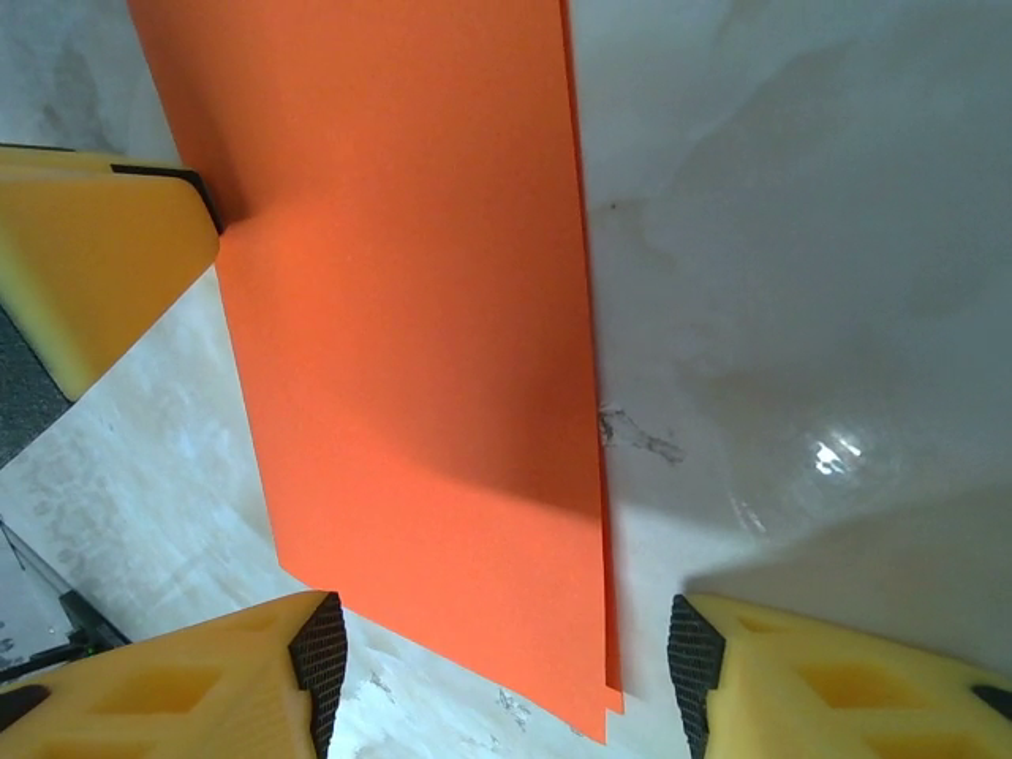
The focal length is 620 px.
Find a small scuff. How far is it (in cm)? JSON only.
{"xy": [620, 430], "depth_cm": 8.6}
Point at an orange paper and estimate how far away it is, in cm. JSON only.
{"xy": [381, 146], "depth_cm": 9.4}
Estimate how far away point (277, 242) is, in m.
0.12
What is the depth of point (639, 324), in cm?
7.8
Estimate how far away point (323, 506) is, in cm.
15.2
